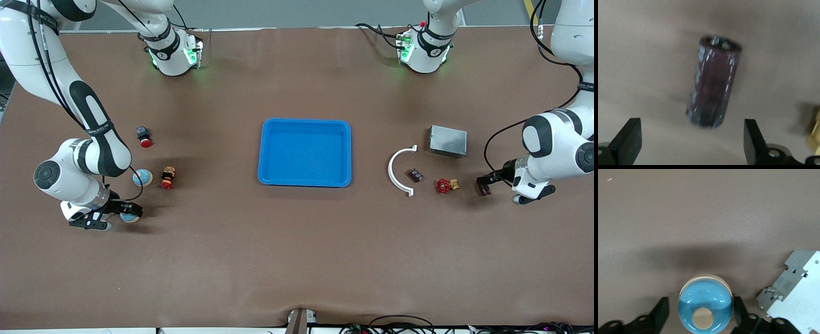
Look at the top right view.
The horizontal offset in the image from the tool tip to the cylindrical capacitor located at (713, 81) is 1.5 cm to the right.
